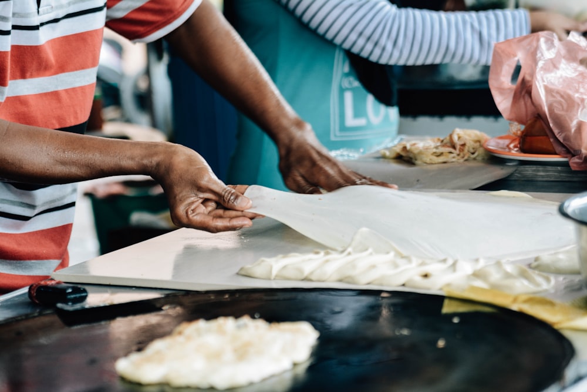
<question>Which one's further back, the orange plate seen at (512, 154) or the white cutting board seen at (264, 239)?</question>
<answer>the orange plate</answer>
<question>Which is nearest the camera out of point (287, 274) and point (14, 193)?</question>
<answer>point (287, 274)</answer>
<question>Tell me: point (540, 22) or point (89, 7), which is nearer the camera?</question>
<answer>point (89, 7)</answer>
